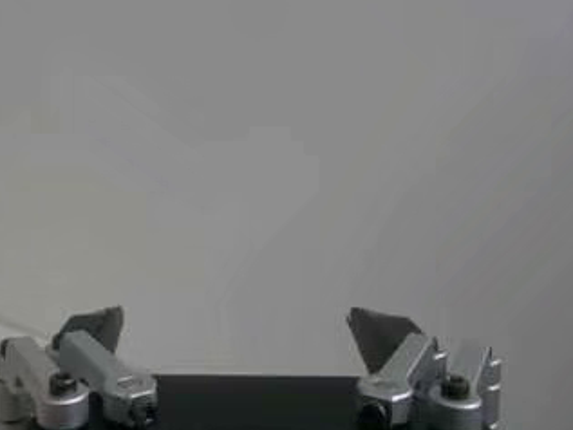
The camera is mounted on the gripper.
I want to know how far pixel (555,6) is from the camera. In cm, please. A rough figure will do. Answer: 51 cm
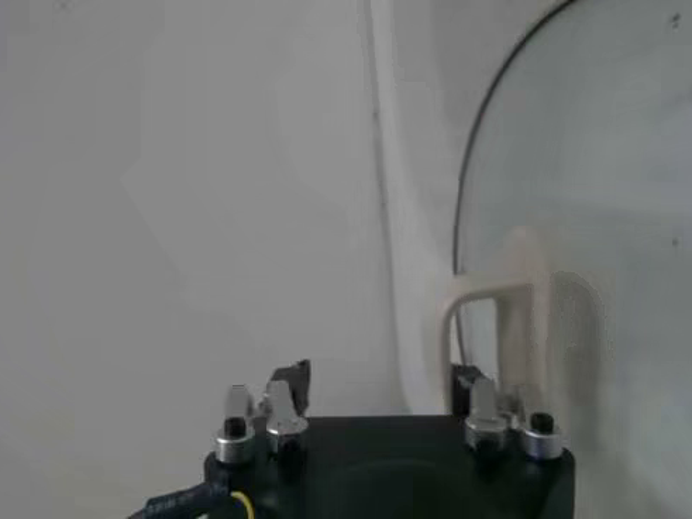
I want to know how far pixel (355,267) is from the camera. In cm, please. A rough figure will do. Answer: 56 cm
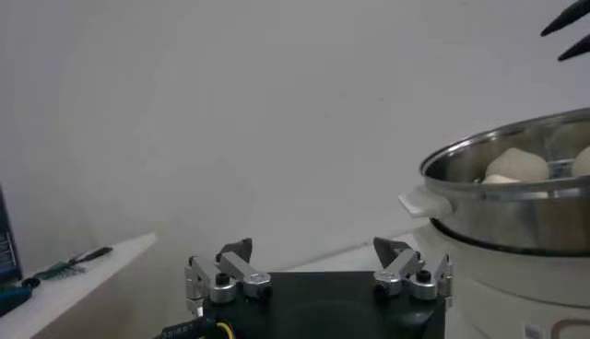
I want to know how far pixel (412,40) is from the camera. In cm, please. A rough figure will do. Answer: 66 cm
